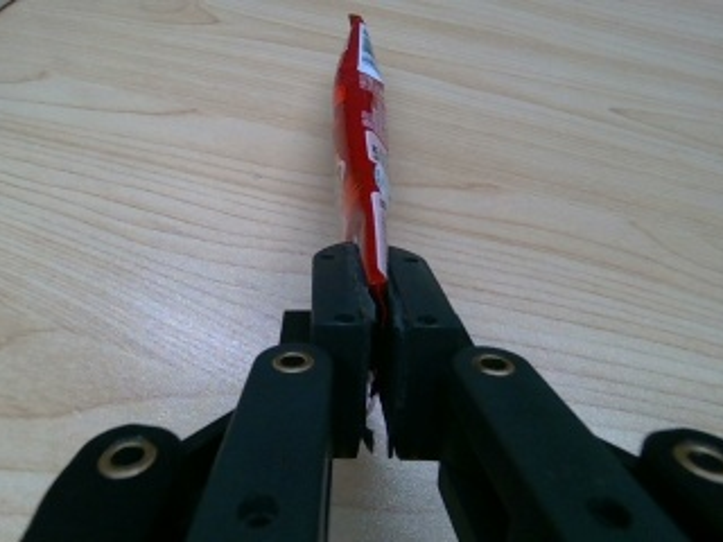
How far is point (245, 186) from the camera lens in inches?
6.34

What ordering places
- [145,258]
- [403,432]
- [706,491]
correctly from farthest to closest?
[145,258]
[403,432]
[706,491]

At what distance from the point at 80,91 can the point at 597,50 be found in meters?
0.22

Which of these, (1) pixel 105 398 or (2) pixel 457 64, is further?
(2) pixel 457 64

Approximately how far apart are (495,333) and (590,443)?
0.08 metres

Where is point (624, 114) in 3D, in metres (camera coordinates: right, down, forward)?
(0.106, -0.064, 0.206)

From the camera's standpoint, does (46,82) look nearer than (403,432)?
No

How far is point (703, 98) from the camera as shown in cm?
21.9

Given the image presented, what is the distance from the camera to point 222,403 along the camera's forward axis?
4.73 inches

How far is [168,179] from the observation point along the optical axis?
160 millimetres

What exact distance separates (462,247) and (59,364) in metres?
0.12

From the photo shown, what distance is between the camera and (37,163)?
15.7cm

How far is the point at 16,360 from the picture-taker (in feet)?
0.39

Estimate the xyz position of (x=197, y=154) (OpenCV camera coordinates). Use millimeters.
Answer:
(-57, -41, 167)

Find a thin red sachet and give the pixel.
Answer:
(360, 136)

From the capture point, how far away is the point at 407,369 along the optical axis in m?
0.08

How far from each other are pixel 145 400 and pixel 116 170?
0.08 metres

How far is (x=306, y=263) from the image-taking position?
0.482ft
